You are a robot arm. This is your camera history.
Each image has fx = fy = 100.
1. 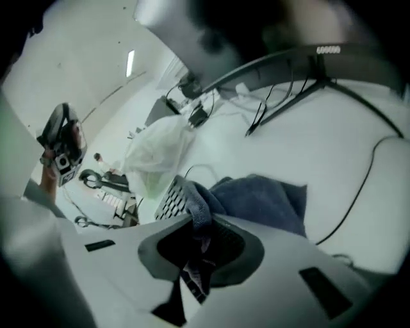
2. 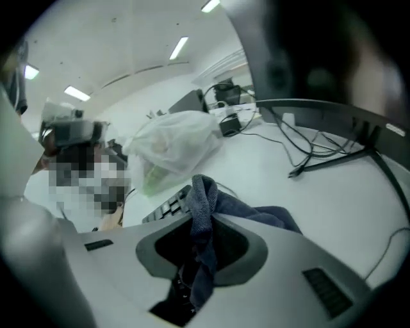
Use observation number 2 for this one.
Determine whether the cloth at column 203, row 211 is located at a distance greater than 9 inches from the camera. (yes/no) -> no
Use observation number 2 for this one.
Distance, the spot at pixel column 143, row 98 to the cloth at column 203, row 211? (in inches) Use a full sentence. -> The distance separating the spot at pixel column 143, row 98 and the cloth at column 203, row 211 is roughly 173.9 inches.
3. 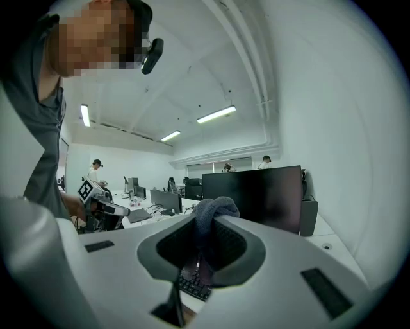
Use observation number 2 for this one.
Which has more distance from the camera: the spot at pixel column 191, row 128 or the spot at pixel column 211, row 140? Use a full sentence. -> Between the spot at pixel column 211, row 140 and the spot at pixel column 191, row 128, the greater distance from the camera belongs to the spot at pixel column 211, row 140.
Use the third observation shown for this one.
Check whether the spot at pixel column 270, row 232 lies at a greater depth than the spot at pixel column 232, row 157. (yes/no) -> no
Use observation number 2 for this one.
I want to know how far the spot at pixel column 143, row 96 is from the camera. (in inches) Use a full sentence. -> The spot at pixel column 143, row 96 appears at a camera distance of 110.9 inches.
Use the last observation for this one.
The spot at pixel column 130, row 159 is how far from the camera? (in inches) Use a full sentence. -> The camera sees the spot at pixel column 130, row 159 at a depth of 138.0 inches.
